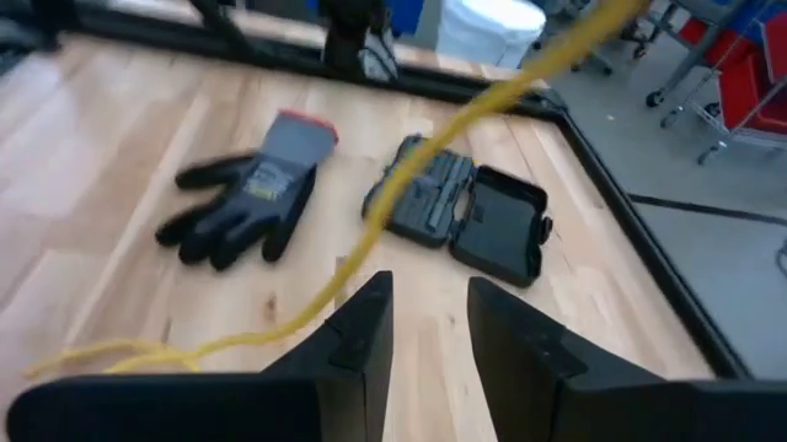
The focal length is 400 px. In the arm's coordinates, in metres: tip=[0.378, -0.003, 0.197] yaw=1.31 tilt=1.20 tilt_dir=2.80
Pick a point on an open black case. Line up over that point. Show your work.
Open black case: pixel (474, 215)
Going straight down, the gripper lands: below the image
Error right in the image ≈ 0.117 m
Error up in the image ≈ 0.266 m
Image right, in the arm's axes = (cos(yaw), sin(yaw)) = (cos(1.31), sin(1.31)) = (0.258, 0.966)
Image up, in the arm's axes = (-sin(yaw), cos(yaw)) = (-0.966, 0.258)
Move = error right × image right + error up × image up = 0.117 × (0.258, 0.966) + 0.266 × (-0.966, 0.258) = (-0.227, 0.182) m
Goal = tip + move = (0.378, -0.003) + (-0.227, 0.182) = (0.151, 0.179) m
Distance to move = √((-0.227)² + 0.182²) = 0.291 m
Already lined up (within 0.02 m)? 0.291 ≥ 0.02, so no
